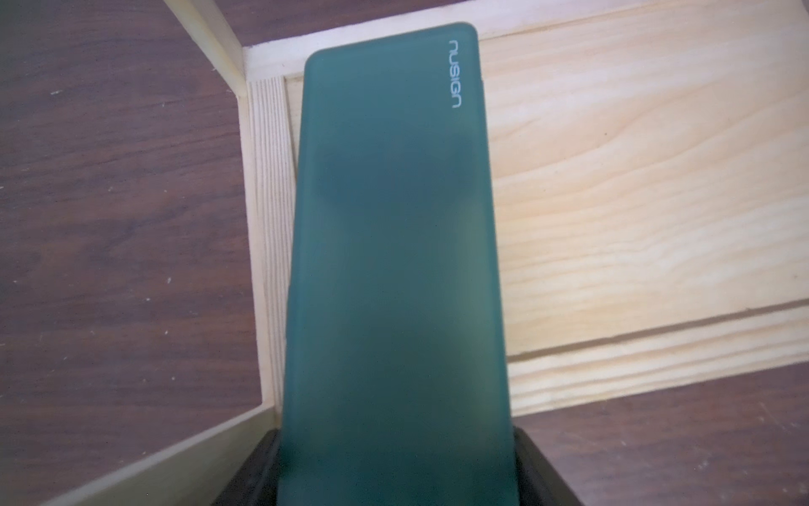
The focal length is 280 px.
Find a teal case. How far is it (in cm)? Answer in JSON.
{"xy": [414, 117], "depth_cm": 10.4}
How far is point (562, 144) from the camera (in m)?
0.135
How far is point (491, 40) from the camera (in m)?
0.147
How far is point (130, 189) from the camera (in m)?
0.160
